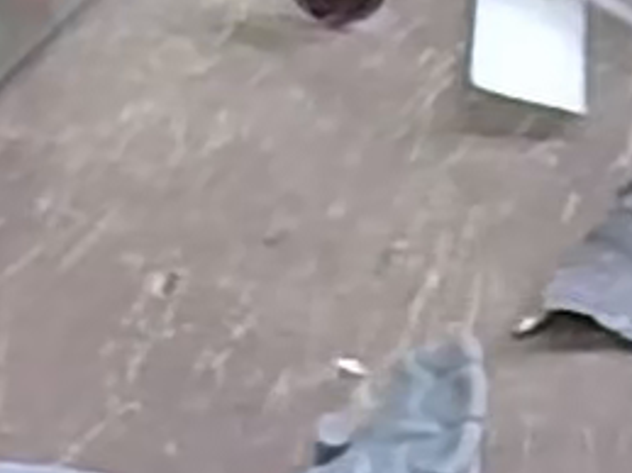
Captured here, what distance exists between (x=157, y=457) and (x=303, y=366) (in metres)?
0.025

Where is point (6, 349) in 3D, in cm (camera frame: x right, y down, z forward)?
(-4.5, 1.6, 25.2)

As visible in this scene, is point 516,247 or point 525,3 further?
point 525,3

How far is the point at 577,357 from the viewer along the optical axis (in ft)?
0.832

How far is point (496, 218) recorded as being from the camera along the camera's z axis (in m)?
0.272

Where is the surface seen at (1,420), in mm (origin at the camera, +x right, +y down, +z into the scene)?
(-44, 26, 244)

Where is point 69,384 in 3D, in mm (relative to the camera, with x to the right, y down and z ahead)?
(-35, 21, 248)

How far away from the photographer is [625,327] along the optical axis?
256mm

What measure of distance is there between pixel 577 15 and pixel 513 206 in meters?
0.050

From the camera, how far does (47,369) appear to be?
0.250 m

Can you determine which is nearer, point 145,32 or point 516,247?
point 516,247

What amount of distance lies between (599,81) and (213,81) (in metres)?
0.066

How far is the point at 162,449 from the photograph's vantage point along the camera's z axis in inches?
9.49

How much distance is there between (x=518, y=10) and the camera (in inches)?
12.02

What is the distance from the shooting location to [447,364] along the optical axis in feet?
0.738

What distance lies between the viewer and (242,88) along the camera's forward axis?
291 millimetres

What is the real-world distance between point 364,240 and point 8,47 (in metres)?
0.068

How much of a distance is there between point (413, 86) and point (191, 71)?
38 millimetres

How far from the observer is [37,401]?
246 millimetres

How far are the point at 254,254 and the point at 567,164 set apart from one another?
0.054 metres
